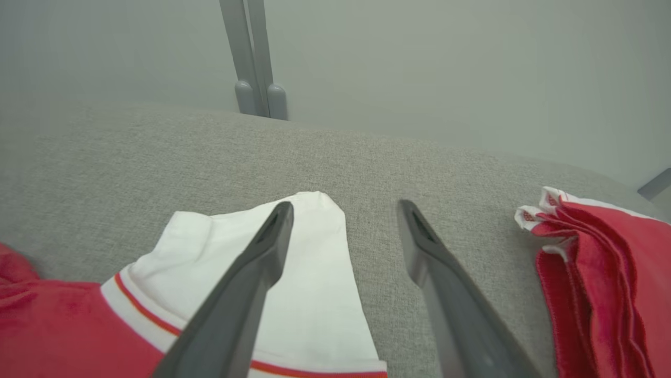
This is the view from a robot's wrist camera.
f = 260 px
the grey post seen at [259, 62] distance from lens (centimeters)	51
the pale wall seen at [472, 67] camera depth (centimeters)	46
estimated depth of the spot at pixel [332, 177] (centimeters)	23
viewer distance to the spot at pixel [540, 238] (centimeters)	21
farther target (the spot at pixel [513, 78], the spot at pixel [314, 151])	spot at pixel [513, 78]
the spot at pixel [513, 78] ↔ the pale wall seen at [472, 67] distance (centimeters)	8
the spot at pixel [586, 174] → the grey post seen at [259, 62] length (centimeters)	55
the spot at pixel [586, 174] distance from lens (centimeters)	28
